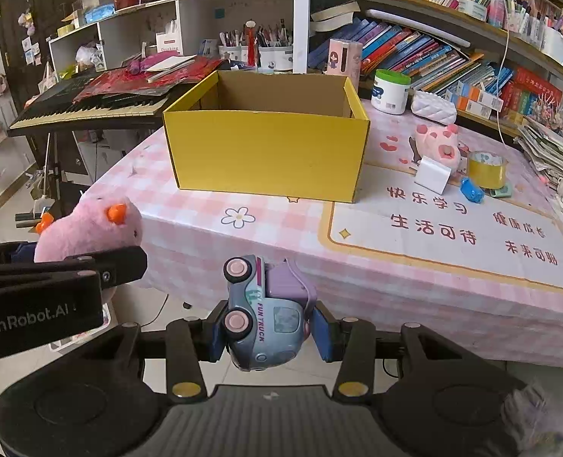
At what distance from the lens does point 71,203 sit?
1.108 m

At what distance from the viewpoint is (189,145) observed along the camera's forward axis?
0.336 m

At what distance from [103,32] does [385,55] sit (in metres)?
1.066

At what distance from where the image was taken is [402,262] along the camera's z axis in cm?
30.7

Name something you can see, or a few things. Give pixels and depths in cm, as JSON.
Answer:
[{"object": "toy truck", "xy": [264, 310], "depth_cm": 11.9}]

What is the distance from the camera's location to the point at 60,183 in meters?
1.054

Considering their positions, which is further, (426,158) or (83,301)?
(426,158)

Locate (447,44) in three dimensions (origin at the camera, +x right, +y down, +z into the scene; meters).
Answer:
(0.495, -0.547, 0.597)

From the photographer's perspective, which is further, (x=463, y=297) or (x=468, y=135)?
(x=468, y=135)

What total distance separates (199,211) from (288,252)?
128 millimetres

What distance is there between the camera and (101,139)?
1.141m

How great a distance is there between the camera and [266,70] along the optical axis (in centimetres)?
87.5

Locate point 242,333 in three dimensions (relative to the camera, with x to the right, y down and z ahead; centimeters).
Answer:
(-1.5, 4.2, 10.8)

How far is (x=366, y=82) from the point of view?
28.66 inches

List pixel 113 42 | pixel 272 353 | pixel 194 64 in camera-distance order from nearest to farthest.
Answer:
pixel 272 353
pixel 194 64
pixel 113 42

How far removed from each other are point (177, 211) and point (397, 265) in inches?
11.05

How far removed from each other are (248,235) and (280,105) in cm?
31.1

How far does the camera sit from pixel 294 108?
20.47 inches
